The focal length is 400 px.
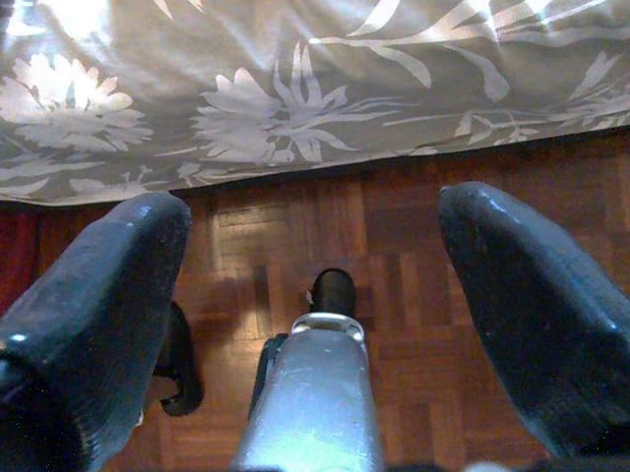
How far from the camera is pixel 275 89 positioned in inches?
11.57

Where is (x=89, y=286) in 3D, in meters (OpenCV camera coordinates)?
(-0.035, 0.009, 0.060)

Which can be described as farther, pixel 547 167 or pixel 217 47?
pixel 547 167

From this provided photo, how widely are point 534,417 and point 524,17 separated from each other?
0.890ft

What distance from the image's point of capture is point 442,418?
67.8cm

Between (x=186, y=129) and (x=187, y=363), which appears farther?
(x=187, y=363)

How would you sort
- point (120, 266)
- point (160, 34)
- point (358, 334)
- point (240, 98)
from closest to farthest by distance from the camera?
point (120, 266)
point (160, 34)
point (240, 98)
point (358, 334)

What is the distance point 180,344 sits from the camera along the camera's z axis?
69.6 centimetres

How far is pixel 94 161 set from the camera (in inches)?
15.76

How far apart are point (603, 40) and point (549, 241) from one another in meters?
0.305

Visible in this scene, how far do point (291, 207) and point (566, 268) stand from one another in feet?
2.092

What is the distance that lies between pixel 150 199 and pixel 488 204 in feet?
0.242

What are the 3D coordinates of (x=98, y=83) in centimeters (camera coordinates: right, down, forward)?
(-15.3, -10.2, 27.0)

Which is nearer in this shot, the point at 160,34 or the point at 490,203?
the point at 490,203

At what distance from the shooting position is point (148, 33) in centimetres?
23.3

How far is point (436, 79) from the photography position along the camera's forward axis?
0.297 meters

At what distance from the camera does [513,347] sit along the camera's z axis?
7.3 centimetres

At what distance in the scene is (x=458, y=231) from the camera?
9.3 cm

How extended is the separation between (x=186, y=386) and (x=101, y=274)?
71.8 cm

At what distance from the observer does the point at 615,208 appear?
2.091ft

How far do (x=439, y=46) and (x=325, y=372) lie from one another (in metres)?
0.227

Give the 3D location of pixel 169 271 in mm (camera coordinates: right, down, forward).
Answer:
(-33, 10, 88)

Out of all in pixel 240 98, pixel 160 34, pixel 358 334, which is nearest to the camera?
pixel 160 34
